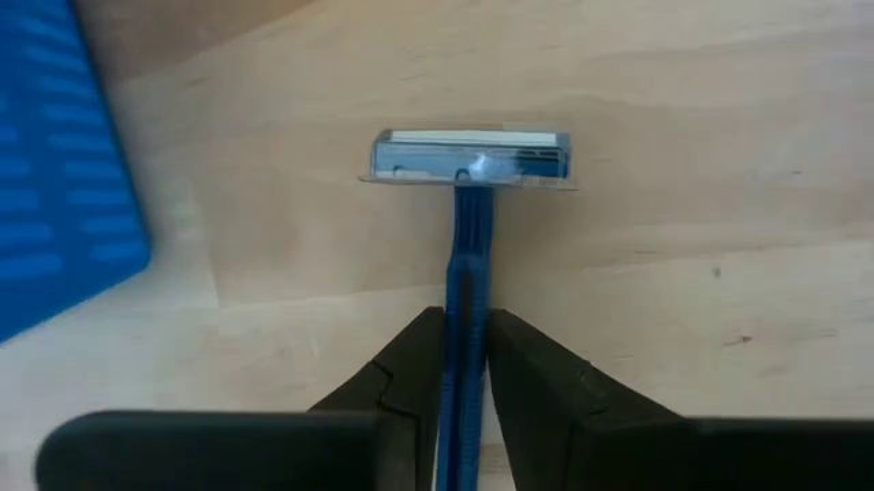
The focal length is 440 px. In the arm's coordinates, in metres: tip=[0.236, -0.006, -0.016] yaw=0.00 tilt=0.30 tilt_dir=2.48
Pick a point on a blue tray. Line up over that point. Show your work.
Blue tray: pixel (74, 240)
Spot straight below the gripper: (476, 323)
Error right in the image ≈ -0.093 m
Error up in the image ≈ 0.021 m
Image right, in the arm's axes = (cos(yaw), sin(yaw)) = (cos(0.00), sin(0.00)) = (1.000, 0.000)
Image up, in the arm's axes = (-sin(yaw), cos(yaw)) = (0.000, 1.000)
Move = error right × image right + error up × image up = -0.093 × (1.000, 0.000) + 0.021 × (0.000, 1.000) = (-0.093, 0.021) m
New position = tip + move = (0.236, -0.006) + (-0.093, 0.021) = (0.143, 0.015) m
Length of the move = √((-0.093)² + 0.021²) = 0.095 m
Lined up before moving (within 0.02 m)? 0.095 ≥ 0.02, so no
